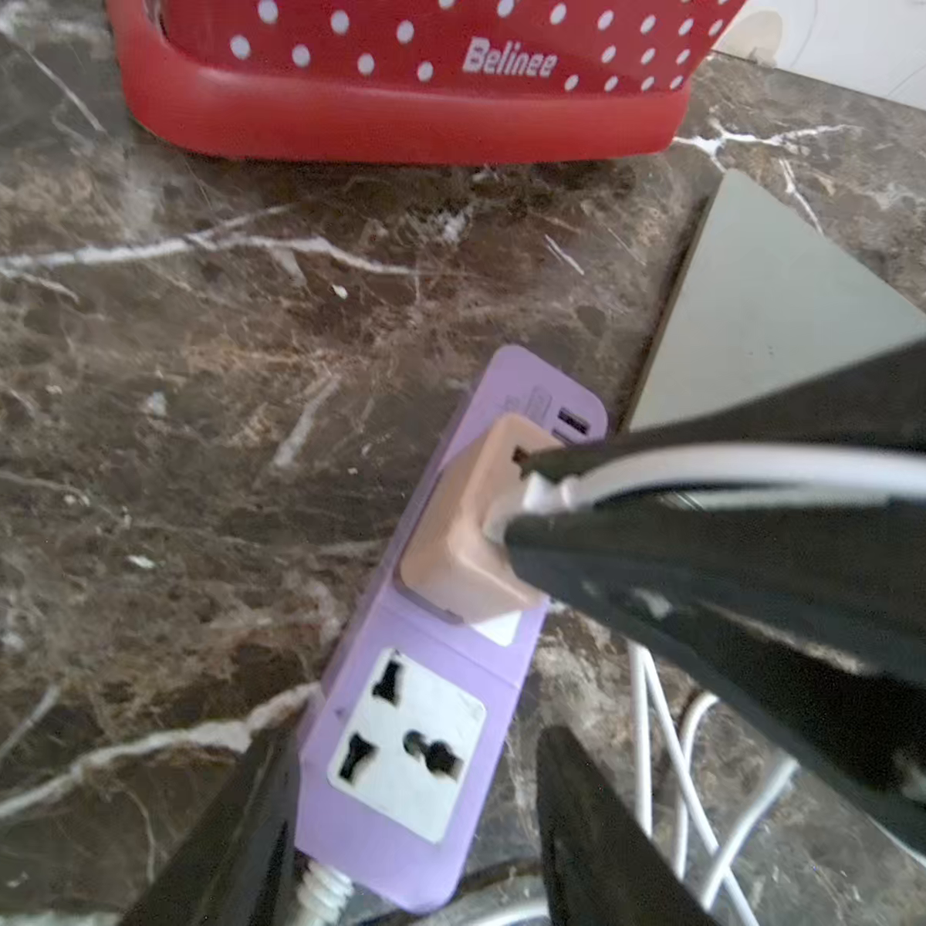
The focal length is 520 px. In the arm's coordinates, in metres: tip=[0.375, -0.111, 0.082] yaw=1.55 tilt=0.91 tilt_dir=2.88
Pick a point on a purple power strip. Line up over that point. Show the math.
Purple power strip: at (406, 866)
Going straight down, the gripper lands at: (362, 740)
Offset right in the image ≈ 0.012 m
Offset up in the image ≈ -0.027 m
Image right, in the arm's axes = (cos(yaw), sin(yaw)) = (cos(1.55), sin(1.55)) = (0.021, 1.000)
Image up, in the arm's axes = (-sin(yaw), cos(yaw)) = (-1.000, 0.021)
Move = offset right * image right + offset up * image up = 0.012 * (0.021, 1.000) + (-0.027) * (-1.000, 0.021) = (0.027, 0.011) m
Goal = tip + move = (0.375, -0.111) + (0.027, 0.011) = (0.402, -0.100) m
Distance to move = sqrt(0.027^2 + 0.011^2) = 0.029 m
Lined up before the move (within 0.02 m)? 0.029 >= 0.02, so no
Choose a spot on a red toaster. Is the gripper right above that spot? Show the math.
Red toaster: at (396, 82)
Going straight down, the gripper lands at: (362, 740)
Offset right in the image ≈ 0.001 m
Offset up in the image ≈ 0.213 m
Image right, in the arm's axes = (cos(yaw), sin(yaw)) = (cos(1.55), sin(1.55)) = (0.021, 1.000)
Image up, in the arm's axes = (-sin(yaw), cos(yaw)) = (-1.000, 0.021)
Move = offset right * image right + offset up * image up = 0.001 * (0.021, 1.000) + 0.213 * (-1.000, 0.021) = (-0.213, 0.005) m
Goal = tip + move = (0.375, -0.111) + (-0.213, 0.005) = (0.162, -0.106) m
Distance to move = sqrt((-0.213)^2 + 0.005^2) = 0.213 m
Lined up (within 0.02 m)? 0.213 >= 0.02, so no
